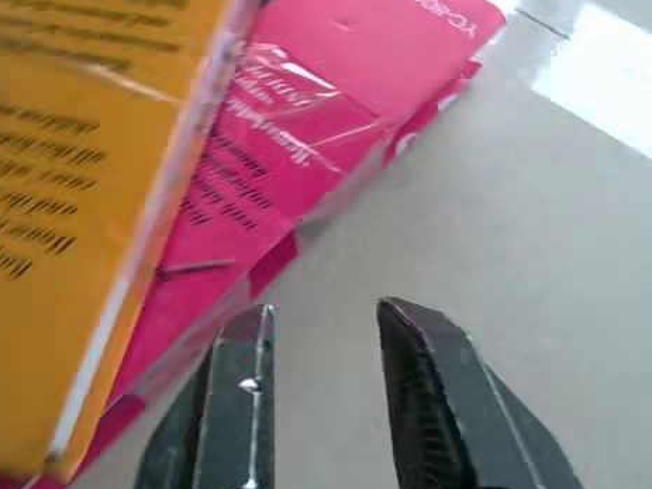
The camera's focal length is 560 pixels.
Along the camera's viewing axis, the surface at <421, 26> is 191 millimetres out.
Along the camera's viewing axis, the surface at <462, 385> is 69 millimetres out.
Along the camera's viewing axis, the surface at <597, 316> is 181 millimetres out.
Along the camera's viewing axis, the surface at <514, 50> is 221 millimetres out.
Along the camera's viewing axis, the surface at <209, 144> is 158 millimetres out.
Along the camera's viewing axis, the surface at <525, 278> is 184 millimetres out.
